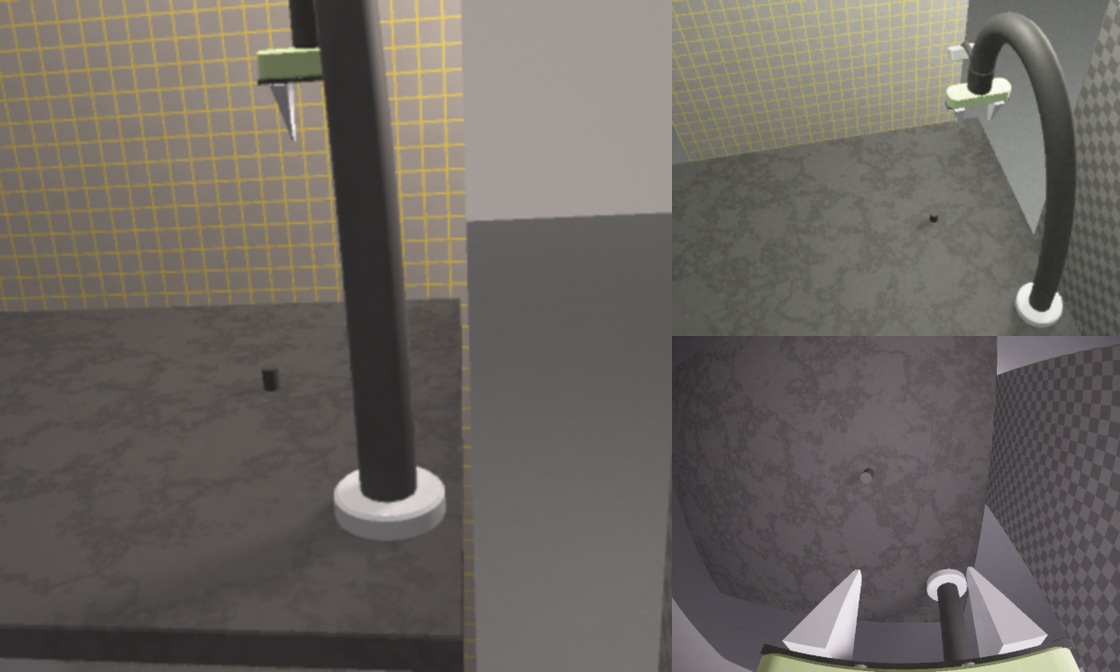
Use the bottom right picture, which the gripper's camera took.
How much farther from the camera is the spot at pixel (x=1049, y=497) than the cap near (x=867, y=475)?
A: 15.8 inches
B: 9.0 inches
C: 5.2 inches
B: 9.0 inches
Guess how far the spot at pixel (x=872, y=550) is from the lens.
A: 17.4 inches
B: 29.8 inches
A: 17.4 inches
What's the depth of the spot at pixel (x=1109, y=509) in this frame?
A: 43.8 inches
B: 6.8 inches
C: 23.6 inches
D: 12.7 inches
D: 12.7 inches
Please determine how far apart the cap near (x=867, y=475) and the spot at pixel (x=934, y=526) are.
A: 6.3 inches
B: 3.5 inches
C: 11.3 inches
D: 1.9 inches
A: 6.3 inches
Please tell me the depth of the spot at pixel (x=704, y=458) as seen from the camera.
A: 23.7 inches
B: 15.2 inches
C: 9.7 inches
B: 15.2 inches
